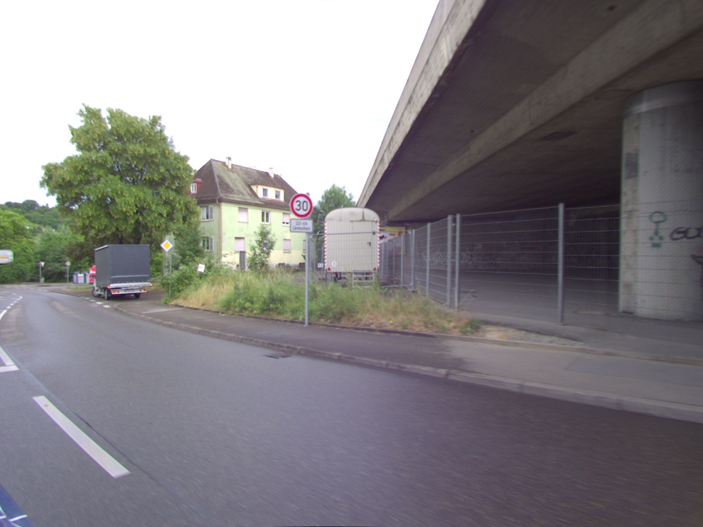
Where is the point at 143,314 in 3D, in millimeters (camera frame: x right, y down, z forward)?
(-7544, 1811, 15575)

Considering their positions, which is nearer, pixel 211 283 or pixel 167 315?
pixel 167 315

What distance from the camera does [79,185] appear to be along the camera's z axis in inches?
1159

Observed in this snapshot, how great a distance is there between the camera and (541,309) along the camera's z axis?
974 cm

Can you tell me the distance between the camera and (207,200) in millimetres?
40798

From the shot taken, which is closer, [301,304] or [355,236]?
[301,304]

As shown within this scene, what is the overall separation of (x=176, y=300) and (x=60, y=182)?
1630 centimetres

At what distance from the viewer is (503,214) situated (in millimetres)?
37340

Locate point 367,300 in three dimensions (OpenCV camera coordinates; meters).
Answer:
(0.40, 0.86, 10.67)

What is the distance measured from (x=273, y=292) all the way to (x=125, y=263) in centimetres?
1706

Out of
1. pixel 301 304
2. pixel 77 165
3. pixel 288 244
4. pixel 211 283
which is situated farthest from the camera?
pixel 288 244

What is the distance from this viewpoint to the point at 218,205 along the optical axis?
40304mm

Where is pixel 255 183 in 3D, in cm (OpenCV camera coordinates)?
(-1060, -860, 4803)

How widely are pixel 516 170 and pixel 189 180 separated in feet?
95.8

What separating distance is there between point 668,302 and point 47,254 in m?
90.9

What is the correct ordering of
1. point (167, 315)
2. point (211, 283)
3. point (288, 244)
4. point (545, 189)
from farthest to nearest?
1. point (288, 244)
2. point (545, 189)
3. point (211, 283)
4. point (167, 315)

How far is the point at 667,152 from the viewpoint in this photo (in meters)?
8.38

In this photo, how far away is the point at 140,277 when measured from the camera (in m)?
25.9

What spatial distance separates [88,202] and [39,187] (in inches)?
189

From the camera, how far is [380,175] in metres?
24.0

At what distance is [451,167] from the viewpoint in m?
19.1

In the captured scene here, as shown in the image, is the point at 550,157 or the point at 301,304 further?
the point at 550,157

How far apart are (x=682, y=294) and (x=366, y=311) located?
6.06 meters
